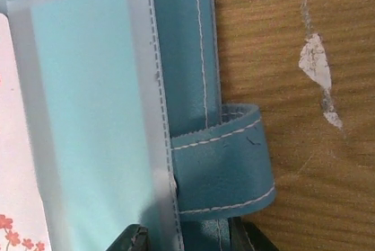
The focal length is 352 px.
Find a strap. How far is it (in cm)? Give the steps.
Pixel: (229, 162)
Opposite edges: (174, 167), (268, 155)
Size in pixels = √((268 − 174)² + (167 − 155)²) = 95 px
Real size ≈ 2.3 cm
Distance = focal length × real size / size in pixels = 352 × 2.3 / 95 = 8.5 cm
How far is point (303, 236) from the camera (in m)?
0.090
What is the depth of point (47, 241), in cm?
11.2
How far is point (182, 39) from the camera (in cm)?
8.8
